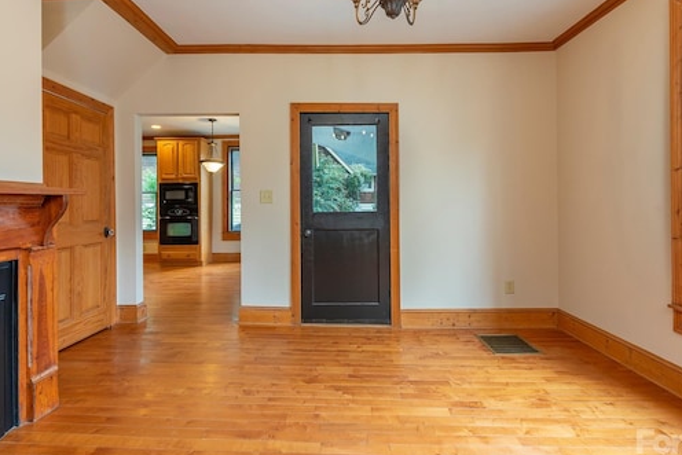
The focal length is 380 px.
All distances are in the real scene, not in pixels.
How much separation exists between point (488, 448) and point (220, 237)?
22.5 feet

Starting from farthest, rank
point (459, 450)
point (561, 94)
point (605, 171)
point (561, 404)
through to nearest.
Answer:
point (561, 94), point (605, 171), point (561, 404), point (459, 450)

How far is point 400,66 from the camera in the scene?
11.2ft

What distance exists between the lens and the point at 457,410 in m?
2.08

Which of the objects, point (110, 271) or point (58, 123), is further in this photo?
point (110, 271)

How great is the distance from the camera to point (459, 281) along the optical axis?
350 cm

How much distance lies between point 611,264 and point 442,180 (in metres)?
1.43

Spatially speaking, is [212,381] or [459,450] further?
[212,381]

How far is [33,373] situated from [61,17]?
2.27 meters

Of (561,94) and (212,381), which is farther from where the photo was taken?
(561,94)

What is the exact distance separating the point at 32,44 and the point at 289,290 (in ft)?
8.14

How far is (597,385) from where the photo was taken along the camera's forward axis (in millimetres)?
2360

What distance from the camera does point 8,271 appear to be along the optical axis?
1.82 m

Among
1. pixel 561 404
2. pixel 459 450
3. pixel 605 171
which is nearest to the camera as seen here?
pixel 459 450

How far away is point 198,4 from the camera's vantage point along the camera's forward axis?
8.78 ft

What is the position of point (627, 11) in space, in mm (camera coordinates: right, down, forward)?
(1933, -1458, 2525)

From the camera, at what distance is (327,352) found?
9.59 feet

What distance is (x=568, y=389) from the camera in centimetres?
231

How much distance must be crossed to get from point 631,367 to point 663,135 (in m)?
1.52

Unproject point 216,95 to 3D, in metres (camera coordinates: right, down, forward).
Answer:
(-1.15, -1.22, 3.45)

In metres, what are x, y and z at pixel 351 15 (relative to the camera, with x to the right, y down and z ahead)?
(0.08, -1.60, 2.81)

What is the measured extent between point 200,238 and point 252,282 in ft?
13.9

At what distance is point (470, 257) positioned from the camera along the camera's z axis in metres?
3.49
